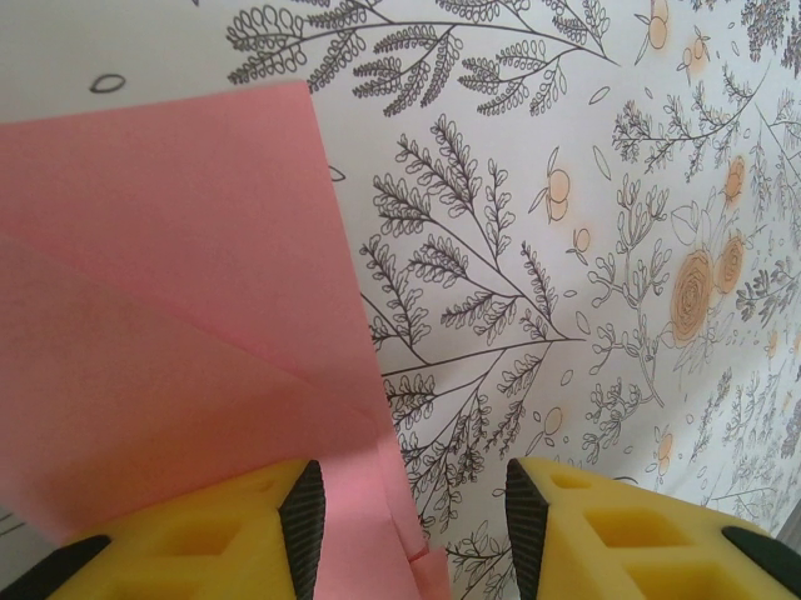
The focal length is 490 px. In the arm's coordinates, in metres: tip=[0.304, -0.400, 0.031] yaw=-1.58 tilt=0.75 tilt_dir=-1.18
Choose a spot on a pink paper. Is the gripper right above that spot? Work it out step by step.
Pink paper: pixel (193, 205)
Going straight down, the gripper lands at: (373, 453)
Offset right in the image ≈ -0.032 m
Offset up in the image ≈ 0.053 m
Image right, in the arm's axes = (cos(yaw), sin(yaw)) = (cos(-1.58), sin(-1.58)) = (-0.009, -1.000)
Image up, in the arm's axes = (-sin(yaw), cos(yaw)) = (1.000, -0.009)
Move = offset right · image right + offset up · image up = -0.032 · (-0.009, -1.000) + 0.053 · (1.000, -0.009) = (0.053, 0.032) m
New position = tip + move = (0.304, -0.400) + (0.053, 0.032) = (0.357, -0.368) m
Distance to move = √(0.053² + 0.032²) = 0.062 m
Lined up (within 0.02 m)? 0.062 ≥ 0.02, so no
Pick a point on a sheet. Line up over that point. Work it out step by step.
Sheet: pixel (566, 175)
Going straight down, the gripper lands at: (373, 453)
Offset right in the image ≈ 0.064 m
Offset up in the image ≈ 0.060 m
Image right, in the arm's axes = (cos(yaw), sin(yaw)) = (cos(-1.58), sin(-1.58)) = (-0.009, -1.000)
Image up, in the arm's axes = (-sin(yaw), cos(yaw)) = (1.000, -0.009)
Move = offset right · image right + offset up · image up = 0.064 · (-0.009, -1.000) + 0.060 · (1.000, -0.009) = (0.059, -0.065) m
New position = tip + move = (0.304, -0.400) + (0.059, -0.065) = (0.363, -0.465) m
Distance to move = √(0.059² + (-0.065)²) = 0.088 m
Lined up to begin with (within 0.02 m)? 0.088 ≥ 0.02, so no
